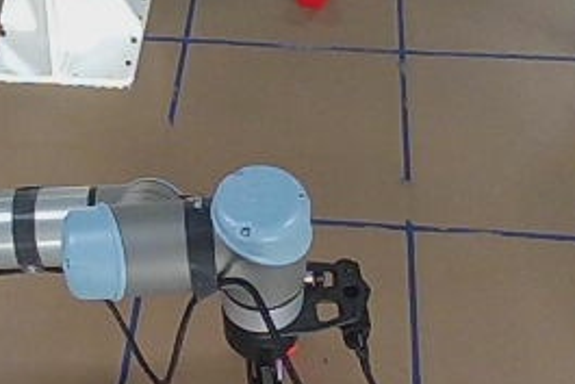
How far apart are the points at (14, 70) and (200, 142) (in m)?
0.370
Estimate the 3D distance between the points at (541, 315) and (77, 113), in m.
0.822
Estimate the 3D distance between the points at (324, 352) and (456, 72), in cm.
62.3
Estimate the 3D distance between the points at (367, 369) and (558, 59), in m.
0.733
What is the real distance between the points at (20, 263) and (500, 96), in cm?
96.0
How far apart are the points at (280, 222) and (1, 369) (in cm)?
65.7
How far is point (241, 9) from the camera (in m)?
1.540
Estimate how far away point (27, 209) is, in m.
0.731
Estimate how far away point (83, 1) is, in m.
1.373
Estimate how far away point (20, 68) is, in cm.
141.8
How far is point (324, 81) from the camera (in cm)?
142.5
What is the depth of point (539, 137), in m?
1.351
